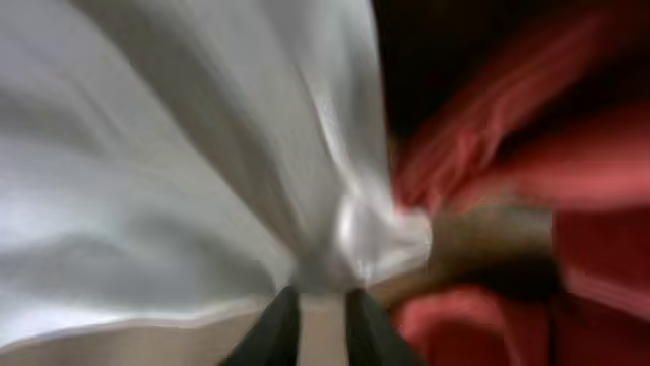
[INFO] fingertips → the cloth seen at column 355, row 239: 1 inch
